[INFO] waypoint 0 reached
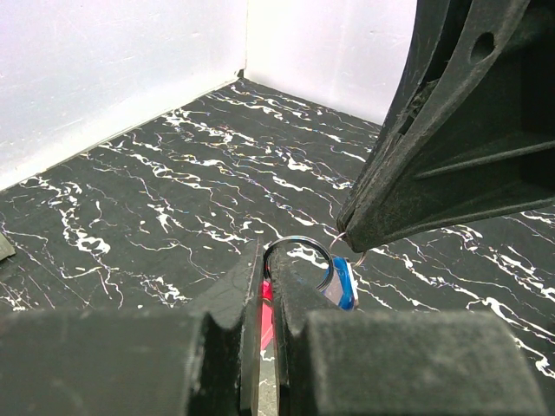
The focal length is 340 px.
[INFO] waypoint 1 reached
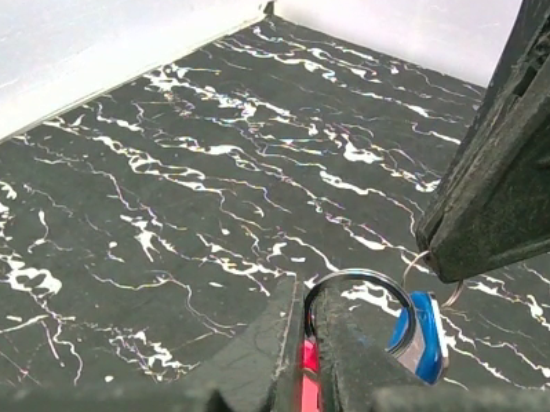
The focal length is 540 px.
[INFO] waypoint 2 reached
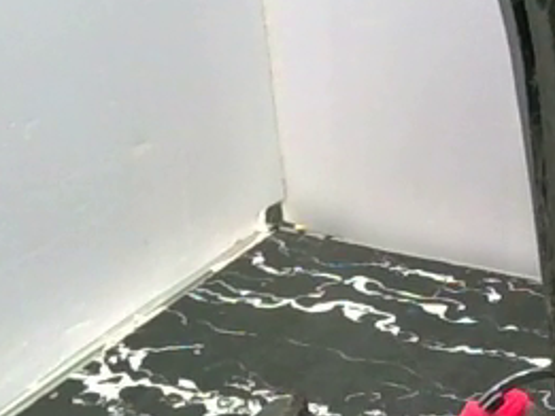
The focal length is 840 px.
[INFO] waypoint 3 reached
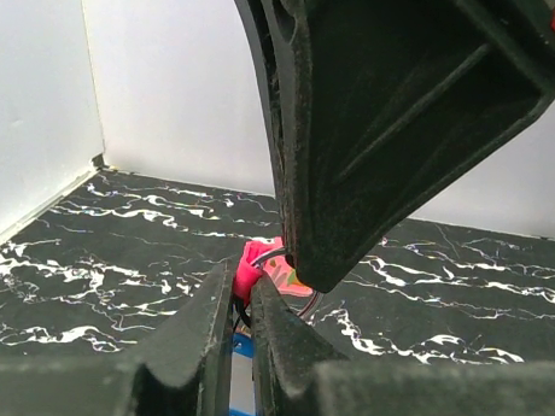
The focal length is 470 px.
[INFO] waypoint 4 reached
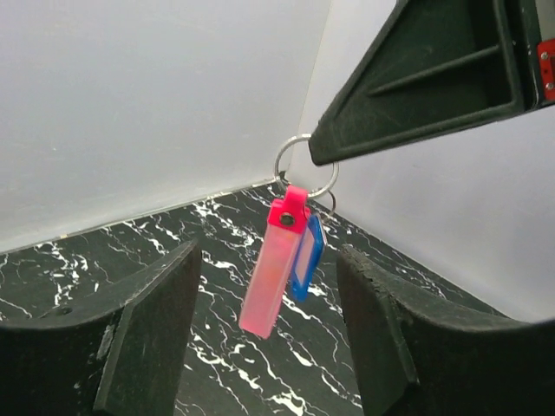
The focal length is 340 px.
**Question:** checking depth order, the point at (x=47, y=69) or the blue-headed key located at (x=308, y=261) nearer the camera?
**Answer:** The blue-headed key located at (x=308, y=261), by the look of it.

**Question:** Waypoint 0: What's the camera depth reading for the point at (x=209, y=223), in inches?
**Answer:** The depth is 17.4 in.

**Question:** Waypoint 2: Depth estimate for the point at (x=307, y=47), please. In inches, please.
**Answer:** It's 30.1 in away.

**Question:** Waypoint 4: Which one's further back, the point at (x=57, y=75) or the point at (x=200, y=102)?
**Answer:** The point at (x=200, y=102) is farther.

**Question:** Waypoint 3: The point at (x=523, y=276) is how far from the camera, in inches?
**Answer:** The camera is 21.0 in from the point at (x=523, y=276).

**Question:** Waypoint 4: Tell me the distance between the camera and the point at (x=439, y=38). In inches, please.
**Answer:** 5.3 in or so.

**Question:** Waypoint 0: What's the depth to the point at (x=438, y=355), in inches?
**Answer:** Roughly 1.2 in from the viewpoint.

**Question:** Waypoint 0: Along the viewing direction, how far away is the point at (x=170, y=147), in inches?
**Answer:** The camera is 22.4 in from the point at (x=170, y=147).

